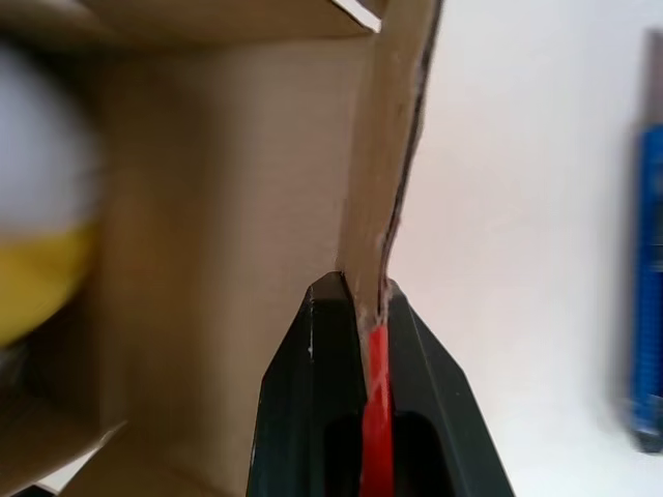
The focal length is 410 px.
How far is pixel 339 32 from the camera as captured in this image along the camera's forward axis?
0.120m

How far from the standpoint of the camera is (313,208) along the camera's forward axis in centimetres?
12.5

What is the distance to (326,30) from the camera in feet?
0.392

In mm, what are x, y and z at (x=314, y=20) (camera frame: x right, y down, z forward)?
(-3, -65, 115)

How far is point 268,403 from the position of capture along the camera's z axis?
0.063 metres

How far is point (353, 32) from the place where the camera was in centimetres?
11.9

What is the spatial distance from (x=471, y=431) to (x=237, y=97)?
0.368 ft

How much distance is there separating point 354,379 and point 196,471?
0.335 ft

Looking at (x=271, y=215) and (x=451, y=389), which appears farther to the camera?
(x=271, y=215)

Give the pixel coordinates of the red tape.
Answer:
(375,414)

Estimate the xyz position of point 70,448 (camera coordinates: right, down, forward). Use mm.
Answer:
(-85, 68, 136)

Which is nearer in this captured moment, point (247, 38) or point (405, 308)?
point (405, 308)

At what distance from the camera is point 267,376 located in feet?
0.217

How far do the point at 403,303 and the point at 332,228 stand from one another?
0.175ft

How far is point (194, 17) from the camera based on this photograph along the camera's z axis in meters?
0.115

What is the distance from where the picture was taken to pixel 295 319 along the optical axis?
7.4 cm

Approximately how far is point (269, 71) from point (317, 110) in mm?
19

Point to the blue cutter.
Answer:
(650, 290)
